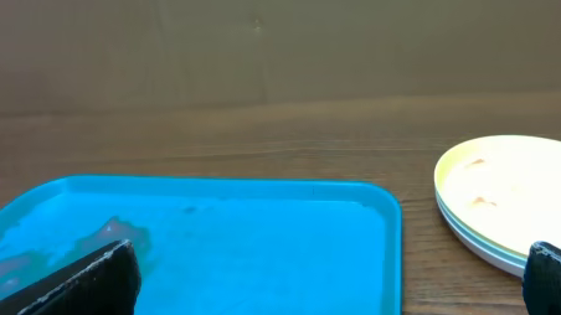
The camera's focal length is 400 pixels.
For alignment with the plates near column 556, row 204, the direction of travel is right.
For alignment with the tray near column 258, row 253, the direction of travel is left.
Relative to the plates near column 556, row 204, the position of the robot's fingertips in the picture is lower.
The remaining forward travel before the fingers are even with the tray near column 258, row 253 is 8 inches.
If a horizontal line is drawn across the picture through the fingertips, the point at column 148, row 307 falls below it.
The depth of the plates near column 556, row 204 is 14 inches.
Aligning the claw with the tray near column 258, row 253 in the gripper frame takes 2 inches to the left and 7 inches down.
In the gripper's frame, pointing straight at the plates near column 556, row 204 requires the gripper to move down.
